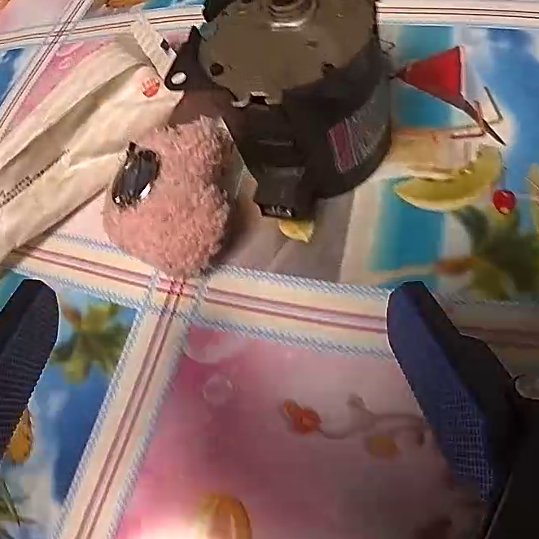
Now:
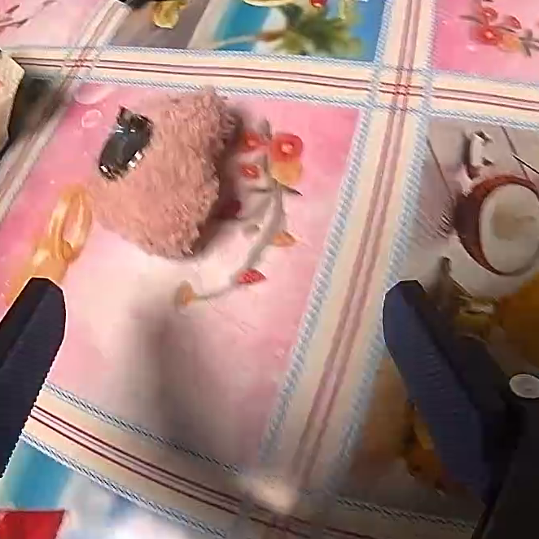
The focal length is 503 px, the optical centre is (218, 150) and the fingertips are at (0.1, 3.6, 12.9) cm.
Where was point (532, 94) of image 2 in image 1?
out of view
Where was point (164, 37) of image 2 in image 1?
[298, 256]
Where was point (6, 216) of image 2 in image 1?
[122, 517]
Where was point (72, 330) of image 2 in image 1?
out of view
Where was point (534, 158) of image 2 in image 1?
out of view
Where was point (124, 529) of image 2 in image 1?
out of view
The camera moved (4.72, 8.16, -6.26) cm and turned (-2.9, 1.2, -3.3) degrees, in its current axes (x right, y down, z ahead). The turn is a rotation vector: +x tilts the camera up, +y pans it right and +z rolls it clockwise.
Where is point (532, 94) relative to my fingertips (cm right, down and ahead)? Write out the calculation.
Same point in image 1: out of view, so can't triangulate
Estimated depth ≈ 15.5 cm
Right of the camera ≈ 11.3 cm
Down from the camera ≈ -2.0 cm
Offset = (right, down, depth) - fingertips = (11.3, -2.0, 15.5) - (0.1, 3.6, 12.9) = (11.2, -5.6, 2.6) cm
Between the fingers? no
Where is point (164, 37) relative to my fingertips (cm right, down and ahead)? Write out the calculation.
Same point in image 1: (298, 256)
Lens distortion: small
Without the rotation = (298, 256) rotated by (2.9, -1.2, 3.3) degrees = (281, 233)
Parallax in y = 233 - 37 = 196 px
Pixels from centre = 233 - 150 = 83 px
Depth = (focal length · move down - pixels from centre · move ahead) / parallax = (503 · 8.16 - 83 · (-6.26)) / 196 = (4104.48 - (-519.58)) / 196 = 4624.06 / 196 = 23.6 cm
Right of the camera = (x - centre x) · depth / focal length = (164 - 218) · 23.6 / 503 = -2.5 cm
Down from the camera = (y - centre y) · depth / focal length = (37 - 150) · 23.6 / 503 = -5.3 cm
Offset = (right, down, depth) - fingertips = (-2.5, -5.3, 23.6) - (0.1, 3.6, 12.9) = (-2.6, -8.9, 10.7) cm
Between the fingers? no
